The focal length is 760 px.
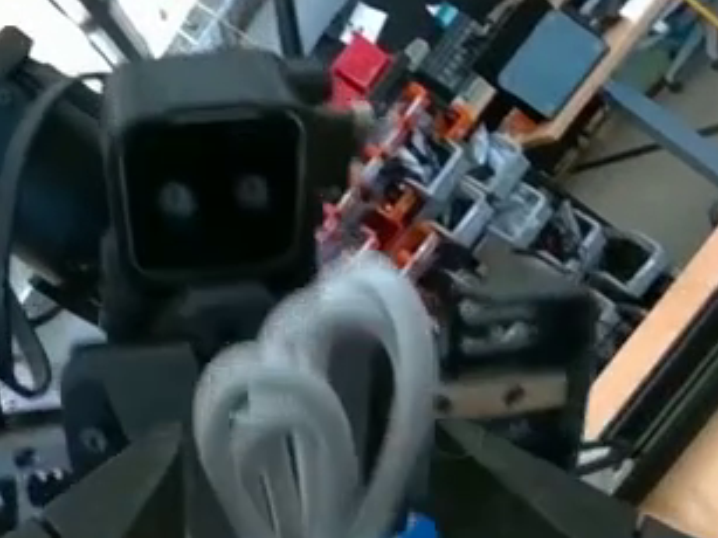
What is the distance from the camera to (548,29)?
2.178 metres

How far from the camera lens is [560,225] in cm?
224.8

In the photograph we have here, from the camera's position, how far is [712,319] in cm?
62.6

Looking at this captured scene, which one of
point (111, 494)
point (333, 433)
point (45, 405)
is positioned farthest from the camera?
point (45, 405)

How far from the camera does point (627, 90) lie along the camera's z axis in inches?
95.97

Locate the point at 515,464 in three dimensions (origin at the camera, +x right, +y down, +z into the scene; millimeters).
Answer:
(18, 23, 90)

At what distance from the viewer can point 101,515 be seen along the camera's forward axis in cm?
7.0

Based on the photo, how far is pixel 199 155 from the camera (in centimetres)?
17.3

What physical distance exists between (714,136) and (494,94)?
146.4cm

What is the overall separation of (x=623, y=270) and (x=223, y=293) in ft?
7.291

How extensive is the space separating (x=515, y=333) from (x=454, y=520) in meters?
0.110

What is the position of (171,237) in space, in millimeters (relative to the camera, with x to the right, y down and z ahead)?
(-45, -8, 180)

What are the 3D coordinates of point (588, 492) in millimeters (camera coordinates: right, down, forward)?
(24, 24, 83)

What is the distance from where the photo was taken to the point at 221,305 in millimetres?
180

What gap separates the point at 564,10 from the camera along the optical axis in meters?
2.186

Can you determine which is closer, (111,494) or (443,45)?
(111,494)

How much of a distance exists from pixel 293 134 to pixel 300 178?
12 millimetres

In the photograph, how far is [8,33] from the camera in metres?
0.225

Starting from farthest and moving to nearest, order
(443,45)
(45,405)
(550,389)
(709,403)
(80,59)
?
1. (443,45)
2. (80,59)
3. (709,403)
4. (550,389)
5. (45,405)

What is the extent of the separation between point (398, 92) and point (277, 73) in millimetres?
2121

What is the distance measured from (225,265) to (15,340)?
57mm

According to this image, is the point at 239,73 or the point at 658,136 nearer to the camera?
the point at 239,73

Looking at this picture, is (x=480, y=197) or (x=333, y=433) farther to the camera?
(x=480, y=197)
